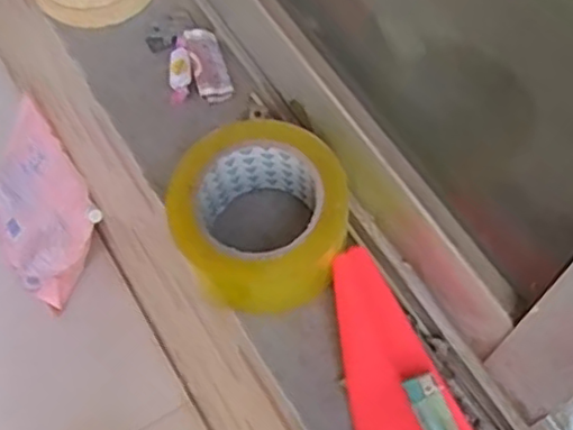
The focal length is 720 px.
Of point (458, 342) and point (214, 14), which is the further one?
point (214, 14)

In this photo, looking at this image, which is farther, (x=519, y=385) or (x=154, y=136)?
(x=154, y=136)

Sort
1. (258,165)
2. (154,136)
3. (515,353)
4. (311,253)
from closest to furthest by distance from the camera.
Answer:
(515,353)
(311,253)
(258,165)
(154,136)

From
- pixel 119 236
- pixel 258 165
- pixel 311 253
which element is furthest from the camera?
pixel 119 236

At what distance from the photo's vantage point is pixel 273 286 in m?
0.445

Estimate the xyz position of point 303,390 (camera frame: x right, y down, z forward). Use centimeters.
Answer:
(1.1, 11.0, 44.8)

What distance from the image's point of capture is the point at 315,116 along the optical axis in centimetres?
48.9

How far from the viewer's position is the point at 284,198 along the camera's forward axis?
1.680 ft

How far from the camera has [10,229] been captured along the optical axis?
1435 millimetres

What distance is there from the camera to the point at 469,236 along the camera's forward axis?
38.8 centimetres

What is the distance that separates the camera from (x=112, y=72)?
22.90 inches

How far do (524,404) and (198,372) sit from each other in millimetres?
917

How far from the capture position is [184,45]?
565 mm

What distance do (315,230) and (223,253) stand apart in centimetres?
5.7

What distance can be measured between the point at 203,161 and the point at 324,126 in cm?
8.6

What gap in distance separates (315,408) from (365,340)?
0.052 m

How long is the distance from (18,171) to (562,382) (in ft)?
4.007

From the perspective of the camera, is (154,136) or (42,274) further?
(42,274)

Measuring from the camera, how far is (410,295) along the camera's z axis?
0.462 m

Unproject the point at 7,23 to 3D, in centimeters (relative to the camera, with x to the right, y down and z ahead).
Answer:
(-67.6, -46.5, 175.8)

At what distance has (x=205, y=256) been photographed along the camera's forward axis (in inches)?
17.19

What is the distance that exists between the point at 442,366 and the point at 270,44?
10.26 inches

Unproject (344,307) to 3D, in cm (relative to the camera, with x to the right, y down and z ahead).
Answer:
(3.6, 5.8, 44.7)
